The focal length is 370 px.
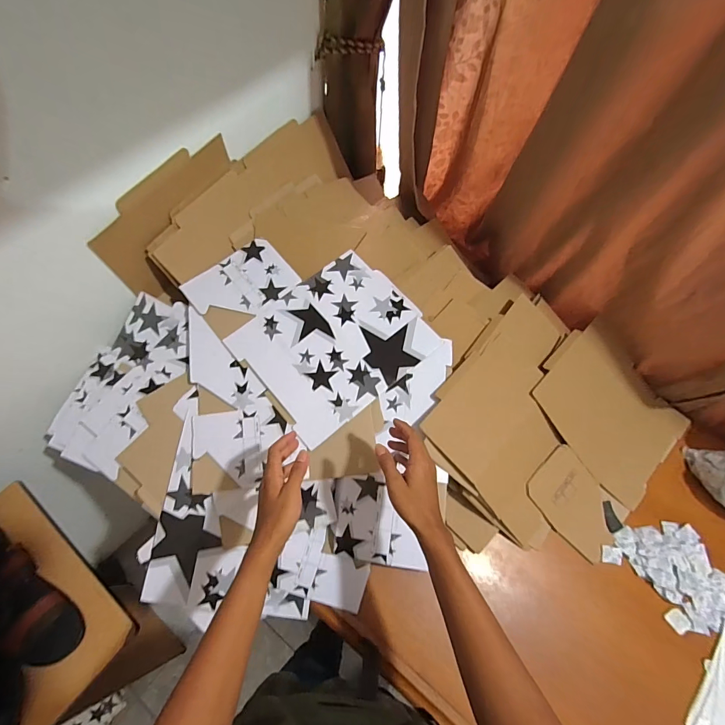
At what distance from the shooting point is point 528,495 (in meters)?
0.713

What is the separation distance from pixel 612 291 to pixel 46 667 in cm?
121.4

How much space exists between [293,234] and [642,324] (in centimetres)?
72.7

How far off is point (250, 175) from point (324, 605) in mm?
859

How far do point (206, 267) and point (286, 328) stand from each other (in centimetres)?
22.8

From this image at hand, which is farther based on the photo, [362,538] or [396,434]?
[362,538]

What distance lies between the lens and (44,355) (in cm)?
72.7

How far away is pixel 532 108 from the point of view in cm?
70.1

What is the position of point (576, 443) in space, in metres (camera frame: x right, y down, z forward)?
(0.420, 0.167, 0.760)

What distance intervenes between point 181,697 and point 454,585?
11.95 inches

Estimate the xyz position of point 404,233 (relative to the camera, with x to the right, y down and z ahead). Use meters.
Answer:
(0.092, -0.287, 0.892)

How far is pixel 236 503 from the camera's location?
0.621 m

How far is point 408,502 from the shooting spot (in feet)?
1.539

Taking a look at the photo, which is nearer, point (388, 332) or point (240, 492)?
point (240, 492)

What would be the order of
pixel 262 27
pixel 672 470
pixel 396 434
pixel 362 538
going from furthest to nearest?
pixel 672 470
pixel 262 27
pixel 362 538
pixel 396 434

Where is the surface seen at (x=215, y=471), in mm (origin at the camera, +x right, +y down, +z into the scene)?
(-263, 197, 635)

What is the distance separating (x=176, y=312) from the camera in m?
0.761

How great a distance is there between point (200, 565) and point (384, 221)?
807mm

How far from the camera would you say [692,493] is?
2.586 feet

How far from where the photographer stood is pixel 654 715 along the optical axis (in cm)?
59.6

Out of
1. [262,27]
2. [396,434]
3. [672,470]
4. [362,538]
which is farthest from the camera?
[672,470]

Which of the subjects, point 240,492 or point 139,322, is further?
point 139,322

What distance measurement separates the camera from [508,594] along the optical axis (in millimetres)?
654
